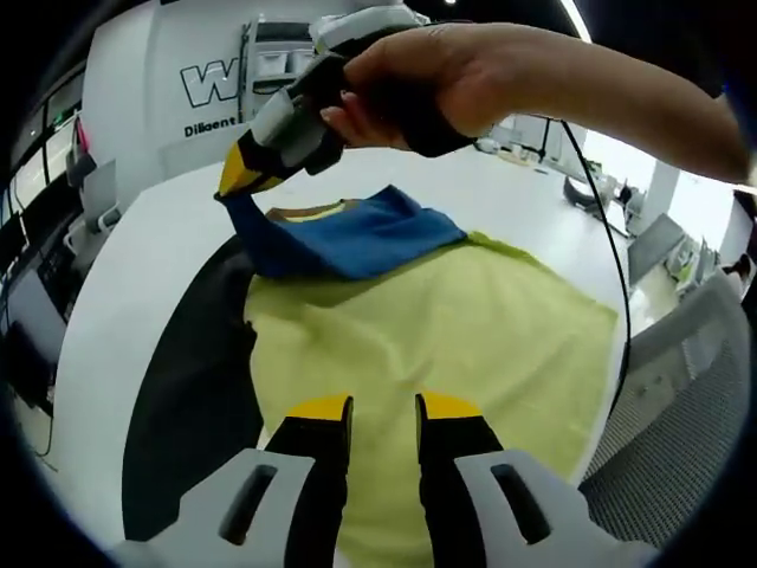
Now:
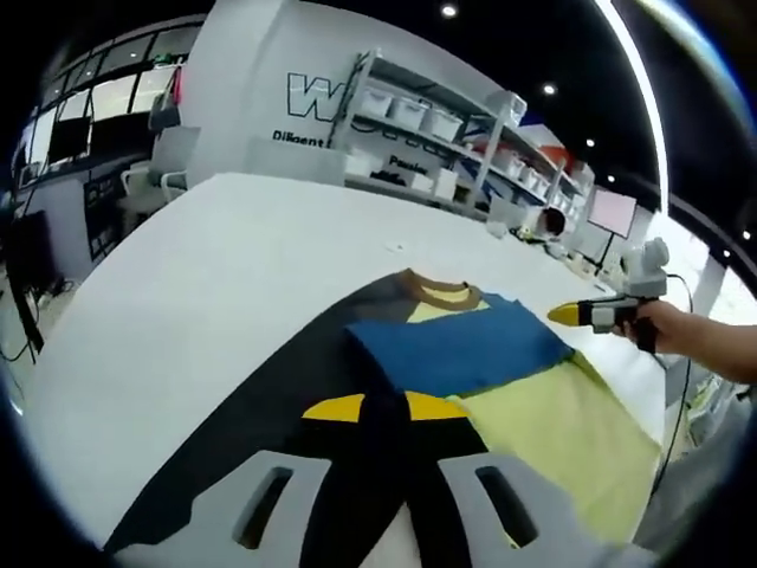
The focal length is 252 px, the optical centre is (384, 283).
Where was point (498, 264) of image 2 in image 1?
[408, 170]
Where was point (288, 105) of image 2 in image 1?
[189, 100]
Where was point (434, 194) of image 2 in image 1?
hidden
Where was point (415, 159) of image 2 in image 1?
hidden
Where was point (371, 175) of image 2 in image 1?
hidden
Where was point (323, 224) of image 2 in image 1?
hidden
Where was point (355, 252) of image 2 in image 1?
hidden
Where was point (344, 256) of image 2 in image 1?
hidden
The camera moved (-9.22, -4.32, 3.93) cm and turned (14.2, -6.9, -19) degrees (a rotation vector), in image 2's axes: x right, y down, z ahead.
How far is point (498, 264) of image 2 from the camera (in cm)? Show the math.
In image 1: (408, 170)
Lens distortion: too large to triangulate
Depth by eye ≈ 60.3 cm
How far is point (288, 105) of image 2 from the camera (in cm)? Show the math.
In image 1: (189, 100)
Lens distortion: too large to triangulate
Depth by eye ≈ 185.7 cm
